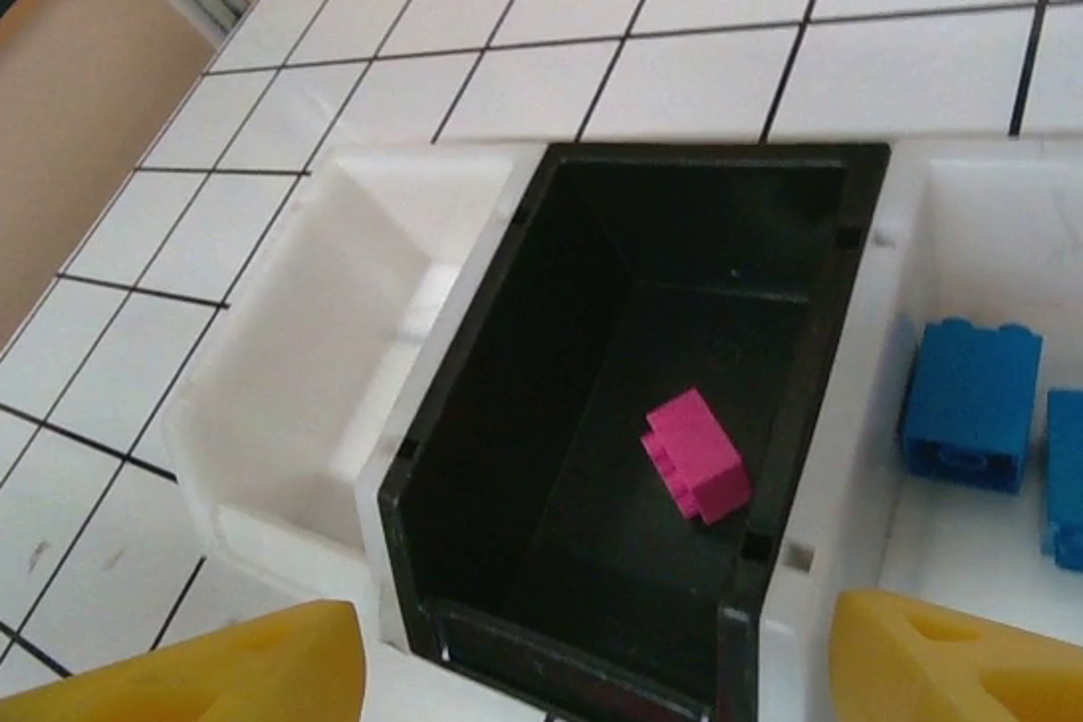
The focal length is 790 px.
1. If a short strip of tape had to go all the way around its width, which is it more likely to reach around, the black bin at (657,272) or the magenta brick at (687,445)?
the magenta brick
2. Does the white bin at (352,302) appear somewhere other than left of the photo's centre?
no
